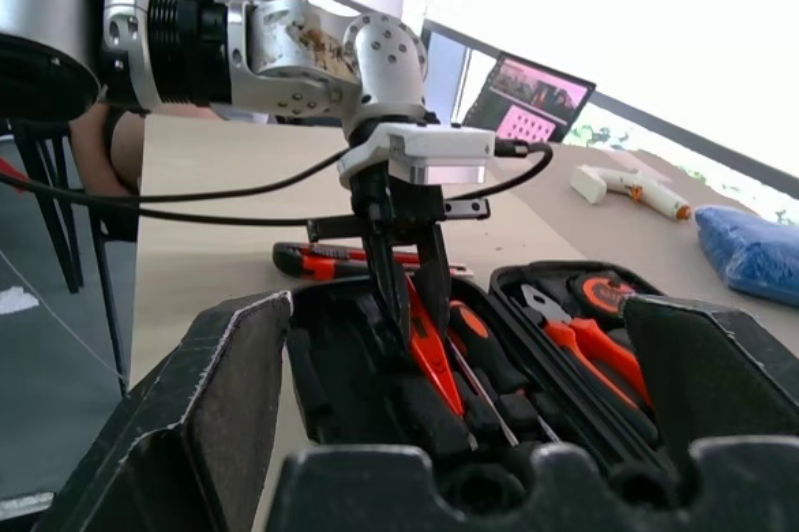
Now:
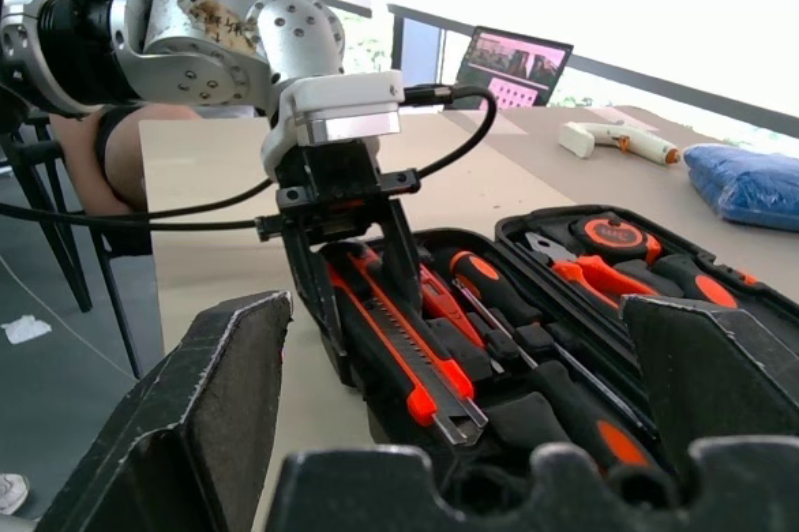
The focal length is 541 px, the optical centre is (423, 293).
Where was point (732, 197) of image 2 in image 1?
[741, 266]
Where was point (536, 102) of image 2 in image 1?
[552, 137]
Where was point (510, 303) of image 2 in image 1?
[497, 365]
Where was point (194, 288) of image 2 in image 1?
[169, 309]
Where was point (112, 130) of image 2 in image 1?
[120, 116]
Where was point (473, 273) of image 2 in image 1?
[462, 327]
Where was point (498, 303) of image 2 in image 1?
[484, 364]
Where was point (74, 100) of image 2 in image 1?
moved
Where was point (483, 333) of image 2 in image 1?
[464, 397]
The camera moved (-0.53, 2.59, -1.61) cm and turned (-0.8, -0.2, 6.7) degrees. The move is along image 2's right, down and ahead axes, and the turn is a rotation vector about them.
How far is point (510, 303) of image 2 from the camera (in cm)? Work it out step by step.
In image 1: (497, 365)
Lens distortion: small
Without the rotation = (497, 365) rotated by (0.8, 0.2, -6.7) degrees = (506, 348)
Parallax in y = 348 − 303 = 45 px
Pixels from centre = 348 − 293 = 55 px
Depth = (focal length × move down − pixels from centre × move ahead) / parallax = (541 × 2.59 − 55 × (-1.61)) / 45 = (1401.19 − (-88.55)) / 45 = 1489.74 / 45 = 33.1 cm
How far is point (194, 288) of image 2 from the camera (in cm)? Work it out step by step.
In image 1: (169, 309)
Lens distortion: small
Without the rotation = (169, 309) rotated by (0.8, 0.2, -6.7) degrees = (175, 331)
Parallax in y = 331 − 288 = 43 px
Pixels from centre = 331 − 293 = 38 px
Depth = (focal length × move down − pixels from centre × move ahead) / parallax = (541 × 2.59 − 38 × (-1.61)) / 43 = (1401.19 − (-61.18)) / 43 = 1462.37 / 43 = 34.0 cm
